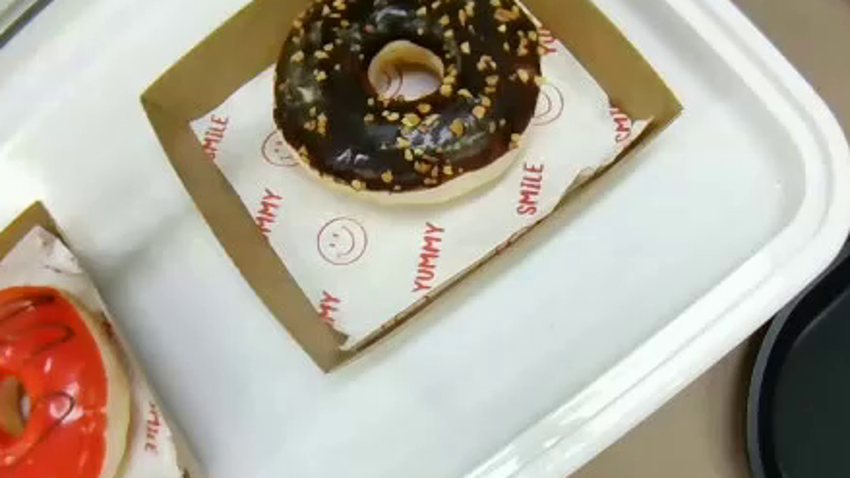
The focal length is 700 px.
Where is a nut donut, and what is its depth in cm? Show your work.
Position in the image: (399, 149)
Edge pixels: (275, 85), (539, 85)
Size in the image = 539 - 275 = 264 px
Physical size ≈ 8.8 cm
Depth = focal length × physical size / size in the image = 700 × 8.8 / 264 = 23.3 cm
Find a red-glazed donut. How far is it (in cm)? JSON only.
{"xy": [28, 349], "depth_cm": 23.2}
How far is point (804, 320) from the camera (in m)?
0.216
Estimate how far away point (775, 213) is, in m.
0.216
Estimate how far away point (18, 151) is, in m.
0.293
